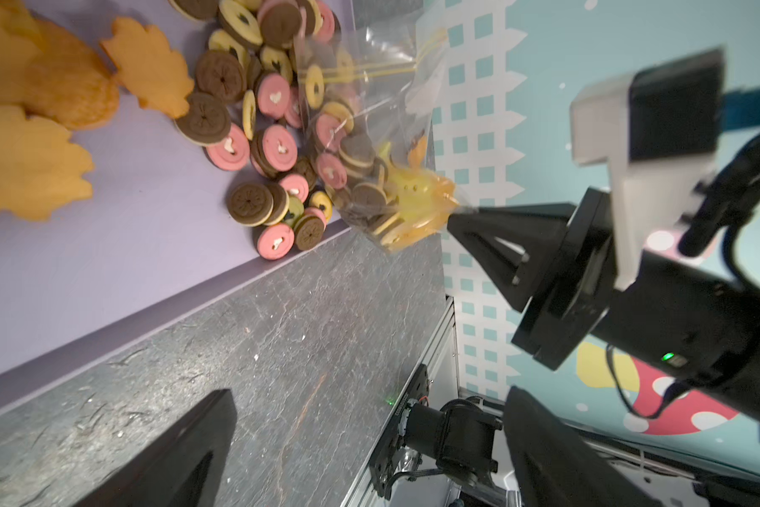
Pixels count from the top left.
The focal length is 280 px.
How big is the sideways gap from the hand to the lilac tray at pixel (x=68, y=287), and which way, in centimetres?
Left: 14.3 cm.
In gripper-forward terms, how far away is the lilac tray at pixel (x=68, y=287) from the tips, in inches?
2.0 in.
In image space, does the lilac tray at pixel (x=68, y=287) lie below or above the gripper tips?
Above.
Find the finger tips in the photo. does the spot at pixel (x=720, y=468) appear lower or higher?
Lower.
